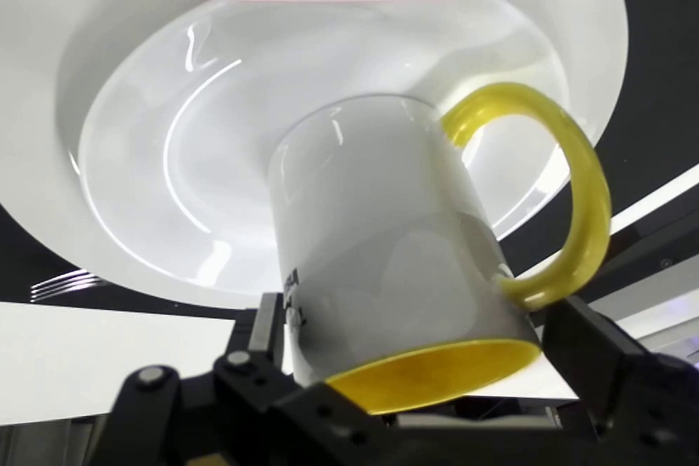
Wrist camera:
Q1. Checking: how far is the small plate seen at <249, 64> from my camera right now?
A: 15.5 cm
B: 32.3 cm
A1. A: 15.5 cm

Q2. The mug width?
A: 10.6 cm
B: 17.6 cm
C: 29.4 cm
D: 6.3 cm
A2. A: 10.6 cm

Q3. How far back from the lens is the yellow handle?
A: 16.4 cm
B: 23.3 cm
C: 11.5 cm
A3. A: 16.4 cm

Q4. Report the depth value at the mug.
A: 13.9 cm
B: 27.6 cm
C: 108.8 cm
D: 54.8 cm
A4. A: 13.9 cm

